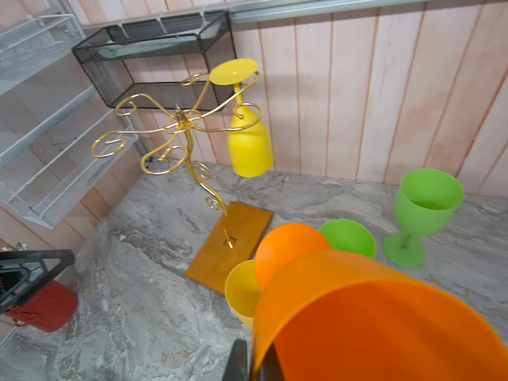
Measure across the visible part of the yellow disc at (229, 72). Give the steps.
Physical size ≈ 7.5 cm
Endpoints: (209, 77), (258, 66)
Apparent size = √((258 − 209)² + (77 − 66)²) = 50 px
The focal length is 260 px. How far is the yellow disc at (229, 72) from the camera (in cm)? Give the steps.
Distance from the camera = focal length × physical size ÷ apparent size = 260 × 7.5 ÷ 50 = 39.0 cm
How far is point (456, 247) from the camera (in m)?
0.50
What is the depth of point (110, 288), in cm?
61.8
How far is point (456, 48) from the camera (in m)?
0.42
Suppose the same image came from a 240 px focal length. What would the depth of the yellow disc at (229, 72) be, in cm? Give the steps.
Distance from the camera = focal length × physical size ÷ apparent size = 240 × 7.5 ÷ 50 = 36.0 cm
